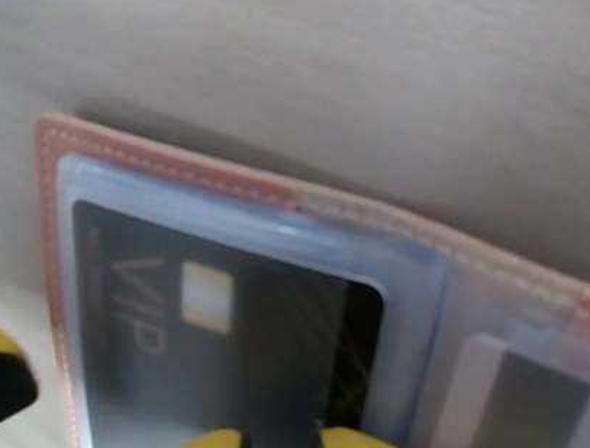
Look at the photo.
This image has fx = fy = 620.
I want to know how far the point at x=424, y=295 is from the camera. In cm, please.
8.0 cm.
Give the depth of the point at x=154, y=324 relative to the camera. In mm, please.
103 mm.
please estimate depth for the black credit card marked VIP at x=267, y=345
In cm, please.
9.3 cm.
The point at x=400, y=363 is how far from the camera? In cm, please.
8.4 cm.
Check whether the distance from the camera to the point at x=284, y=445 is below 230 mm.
Yes.
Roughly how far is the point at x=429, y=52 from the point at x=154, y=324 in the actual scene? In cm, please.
6.4 cm.
